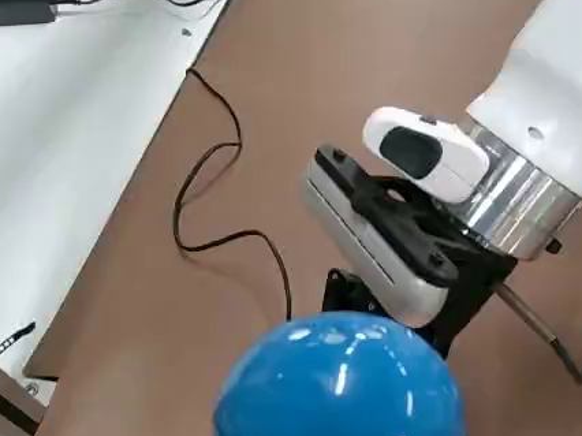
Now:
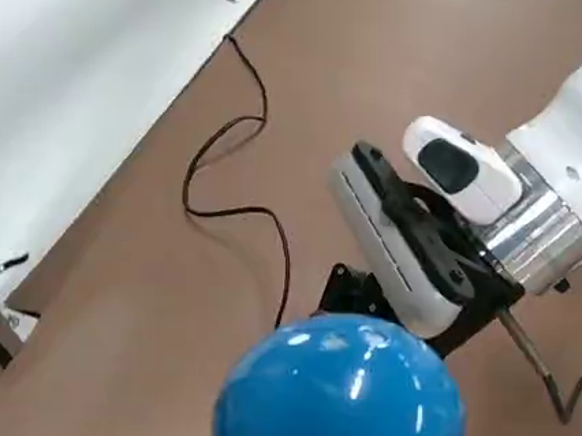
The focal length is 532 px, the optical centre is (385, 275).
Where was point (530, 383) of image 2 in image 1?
[550, 350]
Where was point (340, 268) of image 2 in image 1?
[334, 274]
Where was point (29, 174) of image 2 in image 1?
[23, 244]
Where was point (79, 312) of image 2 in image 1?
[95, 367]
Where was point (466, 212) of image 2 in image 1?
[439, 194]
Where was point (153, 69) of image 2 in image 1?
[123, 117]
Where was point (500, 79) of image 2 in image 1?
[465, 55]
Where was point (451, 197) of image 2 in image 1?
[421, 182]
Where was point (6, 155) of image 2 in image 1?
out of view
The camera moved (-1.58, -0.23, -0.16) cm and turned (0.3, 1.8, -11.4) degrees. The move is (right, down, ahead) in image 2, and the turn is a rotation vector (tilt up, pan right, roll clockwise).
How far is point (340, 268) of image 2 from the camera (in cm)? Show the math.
In image 1: (334, 274)
Lens distortion: small
Without the rotation = (334, 274) rotated by (-0.3, -1.8, 11.4) degrees = (318, 265)
Disparity in x = 318 − 340 = -22 px
Pixels from centre = 318 − 385 = -67 px
Depth = (focal length × move right − pixels from centre × move ahead) / disparity = (532 × (-1.58) − (-67) × (-0.16)) / (-22) = (-840.56 − 10.72) / (-22) = -851.28 / (-22) = 38.7 cm
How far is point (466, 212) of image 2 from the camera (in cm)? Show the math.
In image 1: (439, 194)
Lens distortion: small
Without the rotation = (439, 194) rotated by (-0.3, -1.8, 11.4) degrees = (437, 208)
Disparity in x = 437 − 466 = -29 px
Pixels from centre = 437 − 385 = 52 px
Depth = (focal length × move right − pixels from centre × move ahead) / disparity = (532 × (-1.58) − 52 × (-0.16)) / (-29) = (-840.56 − (-8.32)) / (-29) = -832.24 / (-29) = 28.7 cm
